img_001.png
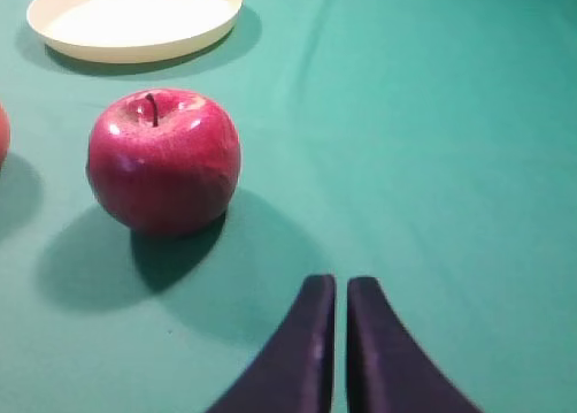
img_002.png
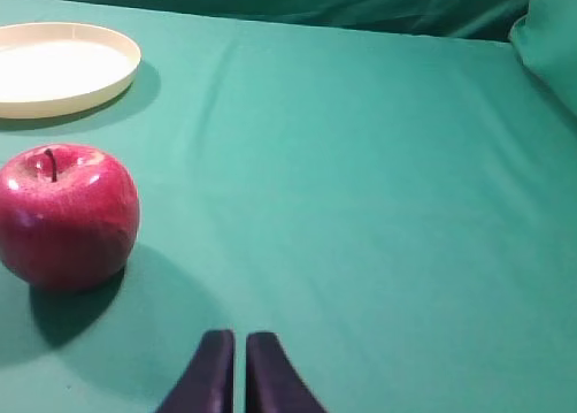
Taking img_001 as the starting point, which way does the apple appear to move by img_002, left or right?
left

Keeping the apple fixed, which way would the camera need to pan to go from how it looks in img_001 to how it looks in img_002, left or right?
right

